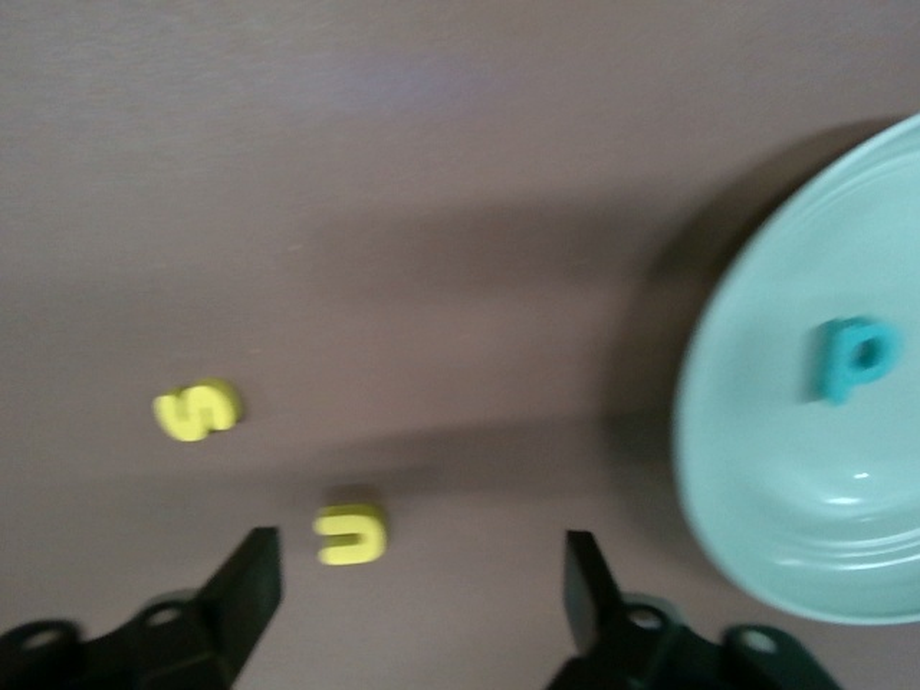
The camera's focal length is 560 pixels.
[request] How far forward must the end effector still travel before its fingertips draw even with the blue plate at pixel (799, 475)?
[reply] 5.6 cm
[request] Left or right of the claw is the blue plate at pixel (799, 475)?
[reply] Right
